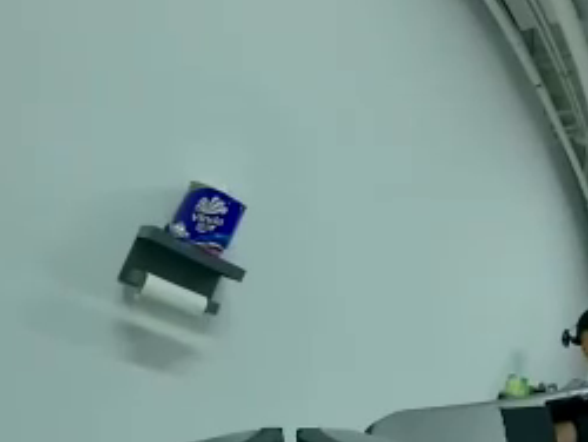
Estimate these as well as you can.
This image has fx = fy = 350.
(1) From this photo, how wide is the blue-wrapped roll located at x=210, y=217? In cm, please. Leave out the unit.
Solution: 9.6
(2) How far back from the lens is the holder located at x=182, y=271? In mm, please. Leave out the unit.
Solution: 614
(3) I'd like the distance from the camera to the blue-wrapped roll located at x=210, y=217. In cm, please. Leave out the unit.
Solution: 53.6
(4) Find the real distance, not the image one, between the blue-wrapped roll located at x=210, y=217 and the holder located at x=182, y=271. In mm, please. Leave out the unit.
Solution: 135
